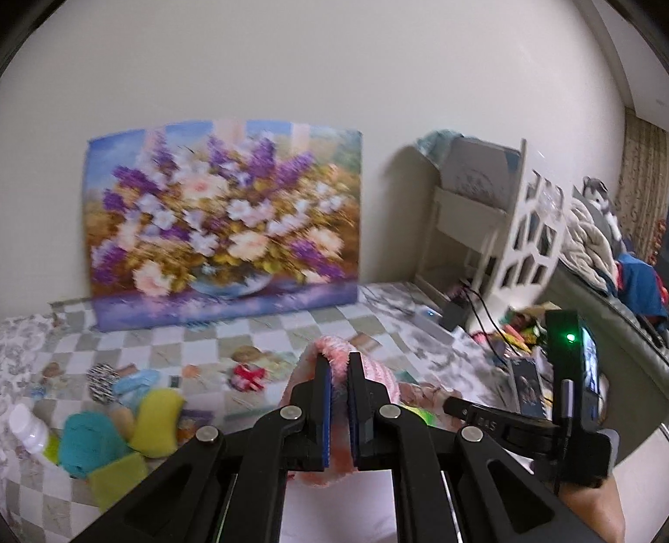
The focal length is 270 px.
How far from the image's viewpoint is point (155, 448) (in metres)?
0.21

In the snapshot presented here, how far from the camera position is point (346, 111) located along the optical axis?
53.0 centimetres

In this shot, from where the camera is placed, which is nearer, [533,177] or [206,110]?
[206,110]

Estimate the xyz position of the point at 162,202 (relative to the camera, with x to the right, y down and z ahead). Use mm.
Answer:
(-318, -135, 411)

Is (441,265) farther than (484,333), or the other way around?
(441,265)

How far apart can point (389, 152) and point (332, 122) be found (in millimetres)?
167

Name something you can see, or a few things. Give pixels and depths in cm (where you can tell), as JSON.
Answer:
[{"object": "black-and-white patterned ball", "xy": [102, 381]}, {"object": "small red bow", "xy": [248, 376], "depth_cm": 36.1}, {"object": "teal cloth", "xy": [90, 443]}, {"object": "flower painting", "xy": [223, 219], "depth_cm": 46.6}, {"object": "white rack", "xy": [497, 219], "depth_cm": 51.5}, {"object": "white bottle", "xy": [28, 428]}]

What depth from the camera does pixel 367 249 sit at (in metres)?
0.70

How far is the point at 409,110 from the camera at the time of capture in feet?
1.90

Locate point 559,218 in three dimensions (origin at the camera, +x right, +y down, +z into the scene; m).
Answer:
(0.656, -0.173, 0.566)

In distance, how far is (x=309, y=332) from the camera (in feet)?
1.65

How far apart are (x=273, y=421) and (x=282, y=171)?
49.6cm

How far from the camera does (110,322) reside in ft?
1.30

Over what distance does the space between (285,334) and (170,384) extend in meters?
0.23

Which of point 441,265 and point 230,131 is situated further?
point 441,265

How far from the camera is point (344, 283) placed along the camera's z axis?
593 mm

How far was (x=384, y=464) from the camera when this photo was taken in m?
0.06

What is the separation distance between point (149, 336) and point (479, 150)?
781mm
